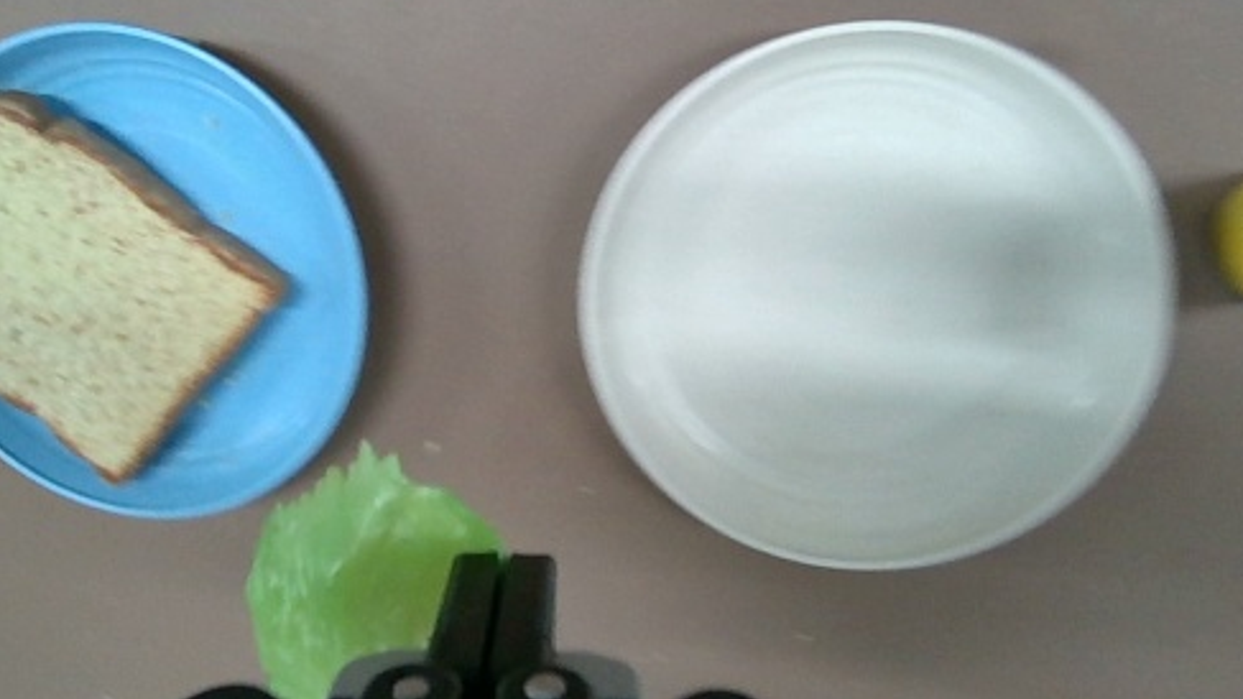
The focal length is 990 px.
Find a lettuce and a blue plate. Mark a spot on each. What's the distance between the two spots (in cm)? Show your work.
Lettuce: at (350, 562), depth ≈ 17.6 cm
Blue plate: at (302, 343), depth ≈ 39.0 cm
Gap across the image ≈ 7.0 cm
Depth gap = 39.0 − 17.6 = 21.4 cm
Straight-line distance = √(gap across the image² + depth gap²) = √(7.0² + 21.4²) = 22.5 cm
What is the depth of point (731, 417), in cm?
37.9
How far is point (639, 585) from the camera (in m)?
0.41
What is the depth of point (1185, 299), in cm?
35.3
